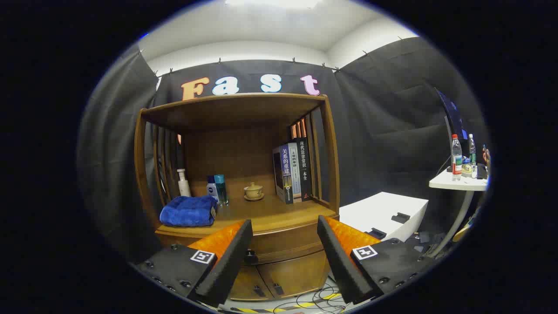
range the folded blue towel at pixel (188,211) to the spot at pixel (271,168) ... 45.8cm
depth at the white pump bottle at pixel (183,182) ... 48.6cm
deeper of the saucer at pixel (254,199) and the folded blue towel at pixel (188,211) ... the saucer
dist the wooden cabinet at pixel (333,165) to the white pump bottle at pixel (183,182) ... 57.3cm
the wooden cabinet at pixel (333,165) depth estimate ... 40.0cm
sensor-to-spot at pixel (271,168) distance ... 71.5cm
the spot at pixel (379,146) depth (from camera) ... 105.6cm
